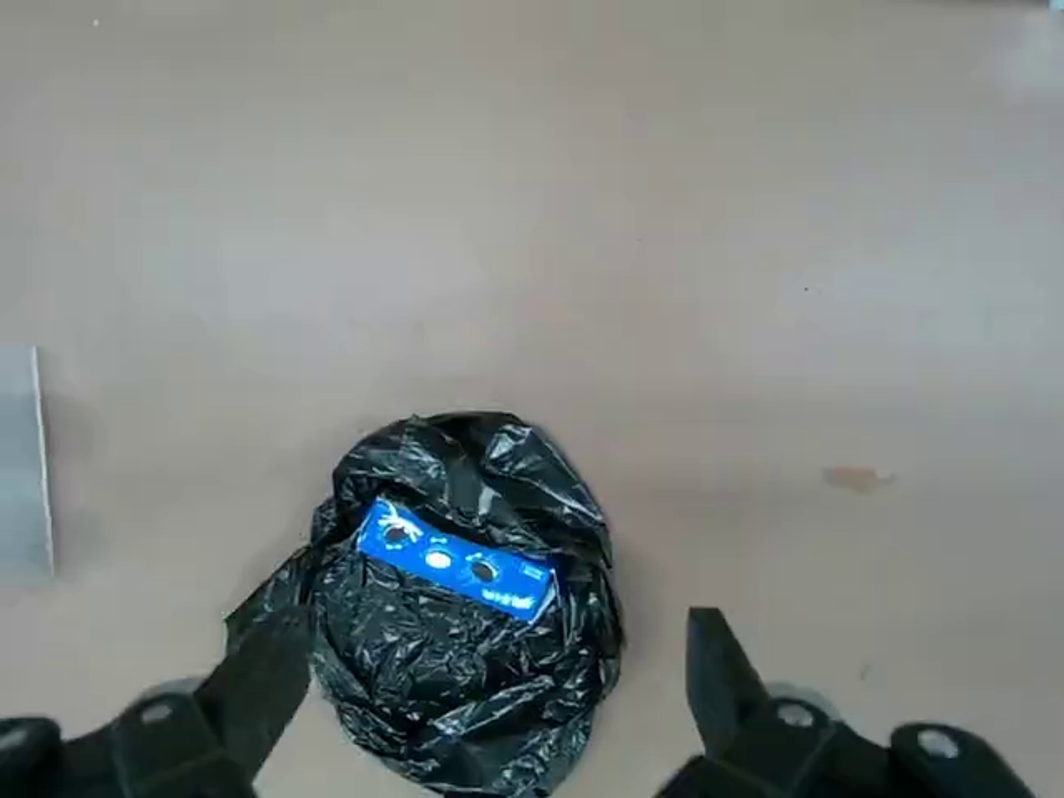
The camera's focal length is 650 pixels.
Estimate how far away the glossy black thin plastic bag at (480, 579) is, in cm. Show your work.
True size ~ 35.2 cm
Opposite edges: (362, 746), (565, 460)
Size in pixels = sqrt((565 - 362)**2 + (746 - 460)**2) = 351 px
Depth = focal length * true size / size in pixels = 650 * 35.2 / 351 = 65.2 cm
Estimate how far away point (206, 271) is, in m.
0.62
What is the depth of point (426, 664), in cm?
65.5
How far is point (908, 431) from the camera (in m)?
0.63
